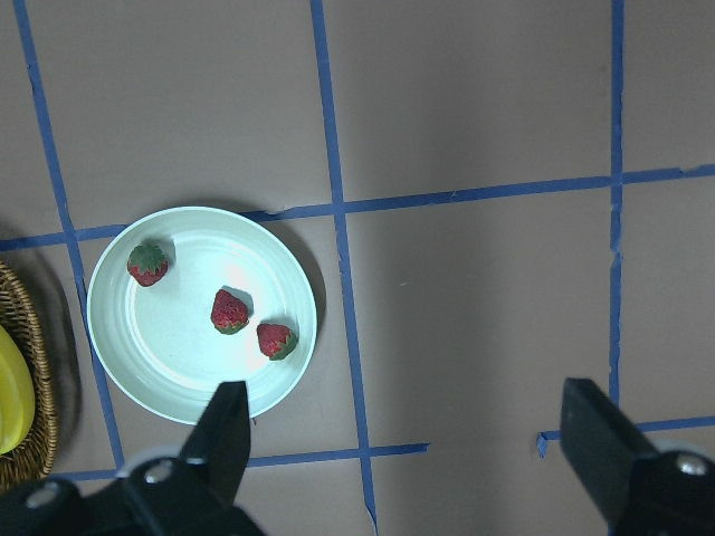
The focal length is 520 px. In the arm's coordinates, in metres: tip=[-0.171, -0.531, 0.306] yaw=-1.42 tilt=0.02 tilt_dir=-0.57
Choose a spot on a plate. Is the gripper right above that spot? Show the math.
Plate: at (158, 343)
Spot straight below the gripper: (383, 243)
Gap right in the image ≈ -0.206 m
Gap up in the image ≈ -0.089 m
Image right, in the arm's axes = (cos(yaw), sin(yaw)) = (cos(-1.42), sin(-1.42)) = (0.150, -0.989)
Image up, in the arm's axes = (-sin(yaw), cos(yaw)) = (0.989, 0.150)
Move = gap right · image right + gap up · image up = -0.206 · (0.150, -0.989) + (-0.089) · (0.989, 0.150) = (-0.119, 0.190) m
Target = tip + move = (-0.171, -0.531) + (-0.119, 0.190) = (-0.290, -0.341) m
Length of the move = √((-0.119)² + 0.190²) = 0.224 m
Lined up (within 0.02 m)? 0.224 ≥ 0.02, so no
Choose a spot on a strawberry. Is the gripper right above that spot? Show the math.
Strawberry: at (148, 265)
Spot straight below the gripper: (383, 243)
Gap right in the image ≈ -0.197 m
Gap up in the image ≈ -0.012 m
Image right, in the arm's axes = (cos(yaw), sin(yaw)) = (cos(-1.42), sin(-1.42)) = (0.150, -0.989)
Image up, in the arm's axes = (-sin(yaw), cos(yaw)) = (0.989, 0.150)
Move = gap right · image right + gap up · image up = -0.197 · (0.150, -0.989) + (-0.012) · (0.989, 0.150) = (-0.041, 0.193) m
Target = tip + move = (-0.171, -0.531) + (-0.041, 0.193) = (-0.212, -0.338) m
Length of the move = √((-0.041)² + 0.193²) = 0.197 m
Lined up (within 0.02 m)? 0.197 ≥ 0.02, so no
